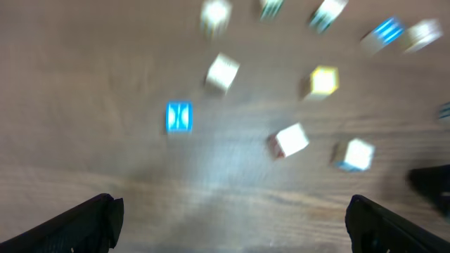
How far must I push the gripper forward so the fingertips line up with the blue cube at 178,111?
18.5 cm
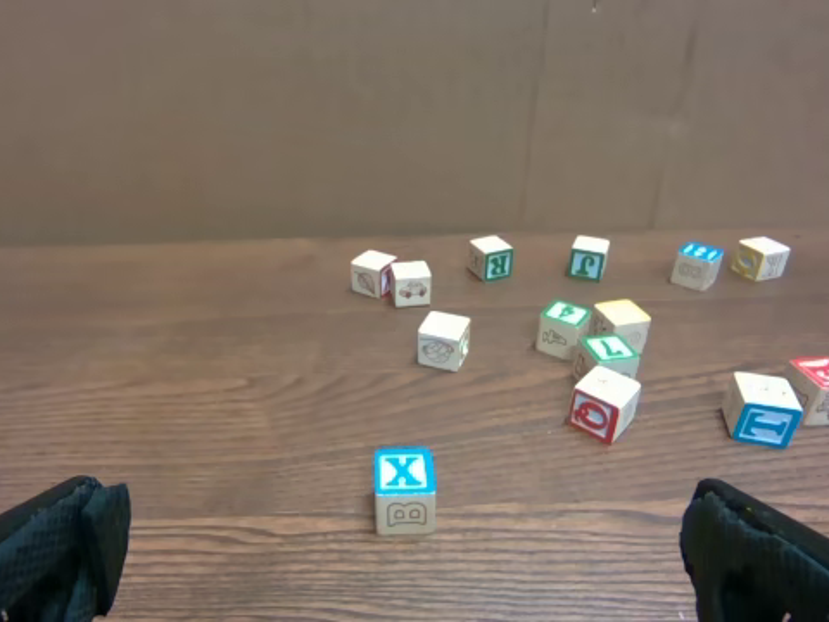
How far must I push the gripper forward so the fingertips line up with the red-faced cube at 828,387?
20.7 cm
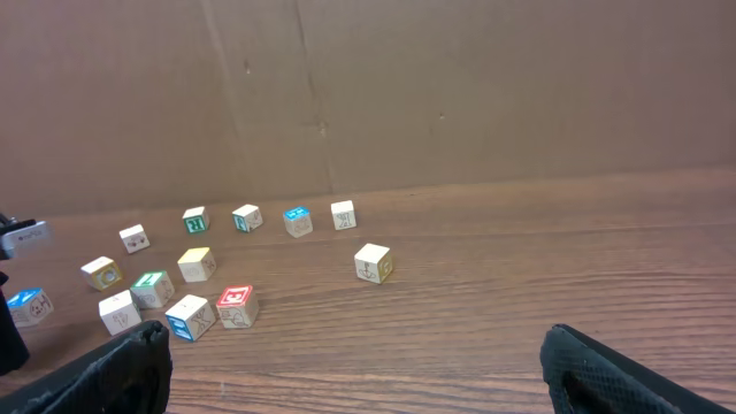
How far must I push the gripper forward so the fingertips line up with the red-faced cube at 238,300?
22.4 cm
